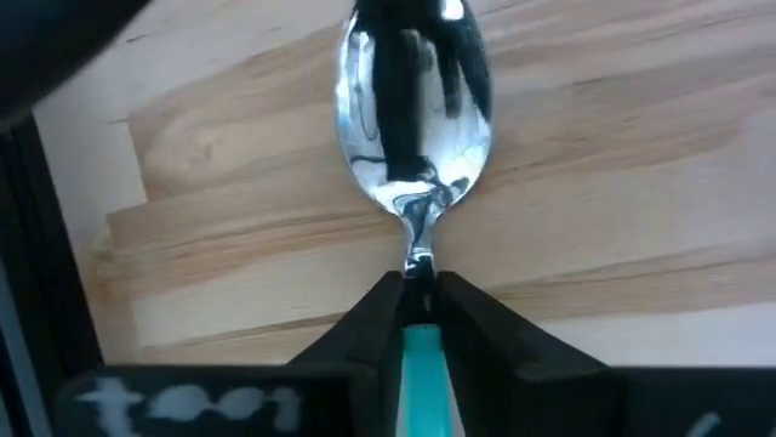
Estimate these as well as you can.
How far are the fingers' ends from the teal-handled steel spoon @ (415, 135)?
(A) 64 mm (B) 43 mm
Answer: B
